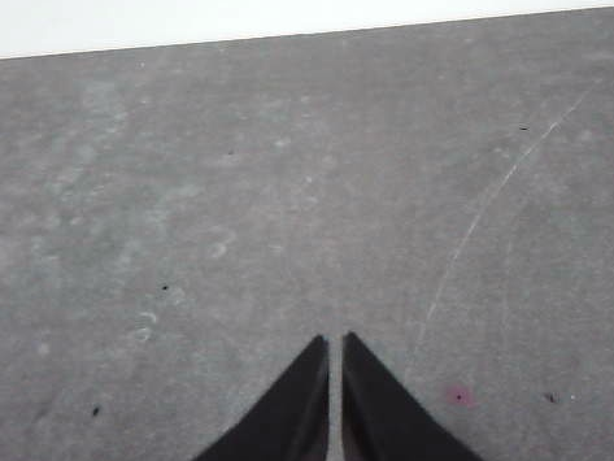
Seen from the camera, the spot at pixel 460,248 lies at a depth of 33.2 cm.
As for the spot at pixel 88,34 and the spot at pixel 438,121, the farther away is the spot at pixel 88,34.
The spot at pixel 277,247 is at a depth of 35.1 cm.
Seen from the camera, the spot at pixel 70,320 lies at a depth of 31.7 cm.
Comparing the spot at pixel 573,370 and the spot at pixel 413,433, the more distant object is the spot at pixel 573,370.
